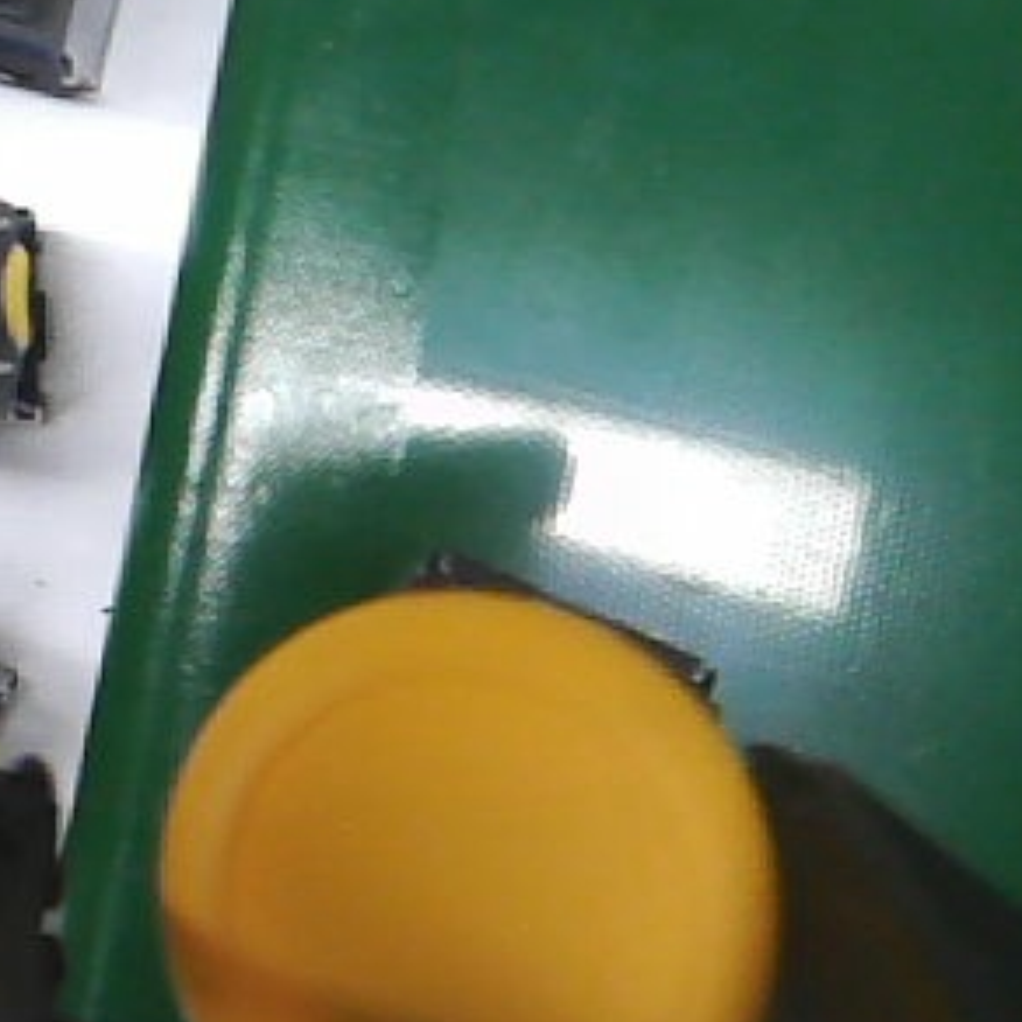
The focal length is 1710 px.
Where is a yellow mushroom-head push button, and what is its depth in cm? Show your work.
Location: (467, 894)
Endpoints: (162, 901), (778, 901)
Size in the image = 778 - 162 = 616 px
True size ~ 3.8 cm
Depth = focal length * true size / size in the image = 1710 * 3.8 / 616 = 10.5 cm
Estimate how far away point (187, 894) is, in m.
0.106
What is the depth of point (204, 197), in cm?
18.5
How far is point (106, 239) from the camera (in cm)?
25.1
